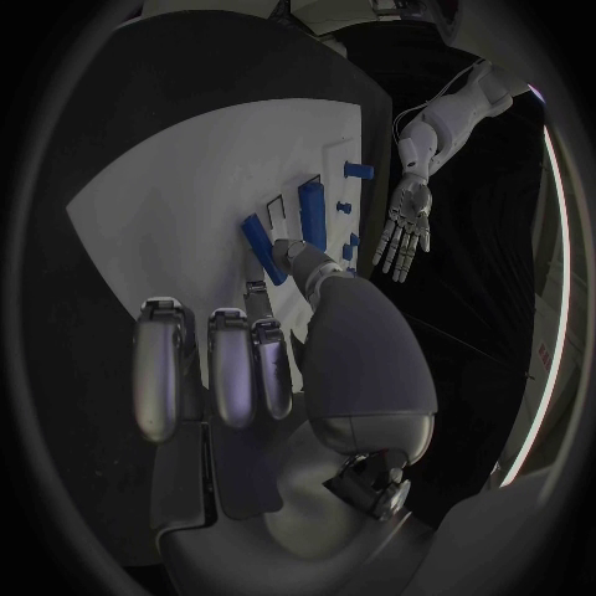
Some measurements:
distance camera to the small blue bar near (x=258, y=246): 13.1 centimeters
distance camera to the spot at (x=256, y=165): 12.1 centimeters
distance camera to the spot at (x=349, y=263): 36.3 centimeters
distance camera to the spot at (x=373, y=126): 29.4 centimeters
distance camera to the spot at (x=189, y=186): 8.7 centimeters
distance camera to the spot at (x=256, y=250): 13.3 centimeters
